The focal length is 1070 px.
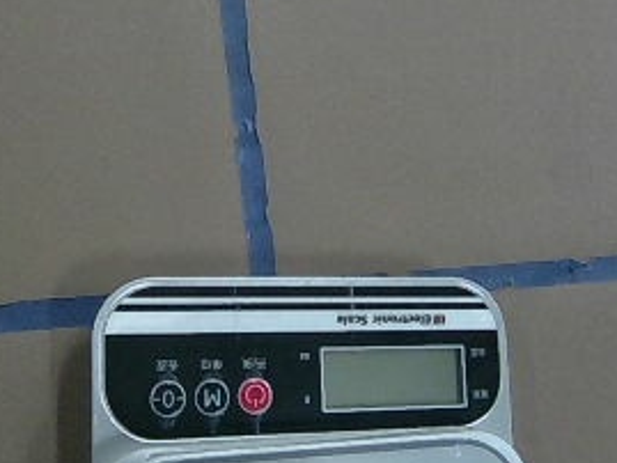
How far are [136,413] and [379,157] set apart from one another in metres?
0.134

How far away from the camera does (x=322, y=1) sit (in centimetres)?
39.8

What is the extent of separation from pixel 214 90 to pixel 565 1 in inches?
6.21

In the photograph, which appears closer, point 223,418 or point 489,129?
point 223,418

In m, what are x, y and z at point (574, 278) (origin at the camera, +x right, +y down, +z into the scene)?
(0.104, 0.018, 0.425)

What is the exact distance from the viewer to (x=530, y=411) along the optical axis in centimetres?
40.9

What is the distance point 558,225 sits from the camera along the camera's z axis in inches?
16.74

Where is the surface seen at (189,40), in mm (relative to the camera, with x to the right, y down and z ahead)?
(-42, -68, 376)

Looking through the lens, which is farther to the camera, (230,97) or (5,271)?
(230,97)

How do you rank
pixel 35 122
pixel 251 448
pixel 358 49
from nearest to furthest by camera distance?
pixel 251 448, pixel 35 122, pixel 358 49

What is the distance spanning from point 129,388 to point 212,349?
0.030m

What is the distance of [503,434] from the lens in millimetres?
380

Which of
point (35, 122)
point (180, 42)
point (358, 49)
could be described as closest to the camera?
point (35, 122)

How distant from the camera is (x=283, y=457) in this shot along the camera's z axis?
0.333 metres

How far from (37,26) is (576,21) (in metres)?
0.219

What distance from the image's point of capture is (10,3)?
353 millimetres

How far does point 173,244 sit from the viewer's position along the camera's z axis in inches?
14.35

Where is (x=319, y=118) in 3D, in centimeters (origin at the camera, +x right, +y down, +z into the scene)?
(0.4, -4.2, 39.2)

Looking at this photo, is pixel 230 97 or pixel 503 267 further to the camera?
pixel 503 267

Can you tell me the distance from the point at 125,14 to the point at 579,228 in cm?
19.6

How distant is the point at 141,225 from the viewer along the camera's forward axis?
0.361 meters

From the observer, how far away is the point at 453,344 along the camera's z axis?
37.8 cm

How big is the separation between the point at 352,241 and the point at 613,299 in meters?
0.114
